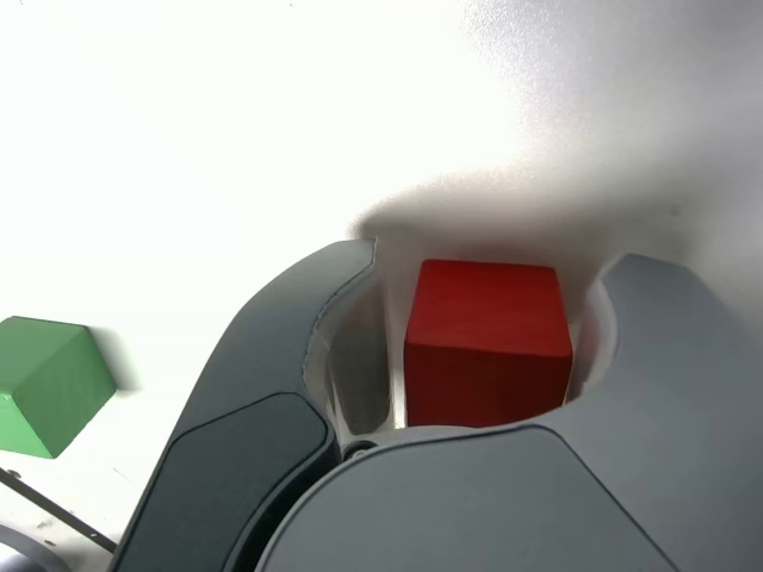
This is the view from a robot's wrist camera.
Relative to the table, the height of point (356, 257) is 3.4cm.
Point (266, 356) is 6.9cm above the table.
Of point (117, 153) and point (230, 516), point (230, 516) is higher.
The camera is 12.5cm above the table.
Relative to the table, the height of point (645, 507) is 9.1cm.
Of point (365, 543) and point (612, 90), point (365, 543) is higher.
